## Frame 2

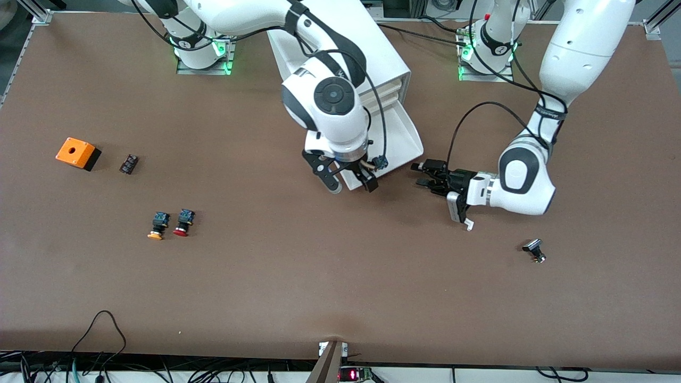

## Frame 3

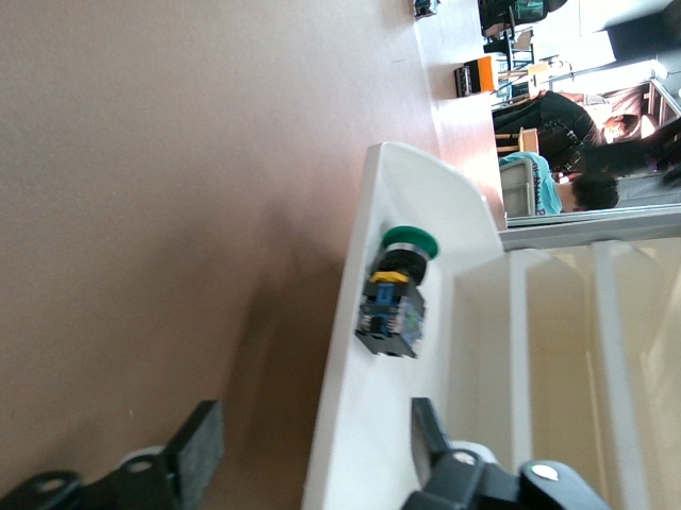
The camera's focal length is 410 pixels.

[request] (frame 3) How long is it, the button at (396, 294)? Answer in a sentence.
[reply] I'd guess 83 mm.
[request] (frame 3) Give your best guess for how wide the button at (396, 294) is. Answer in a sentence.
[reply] My estimate is 36 mm.
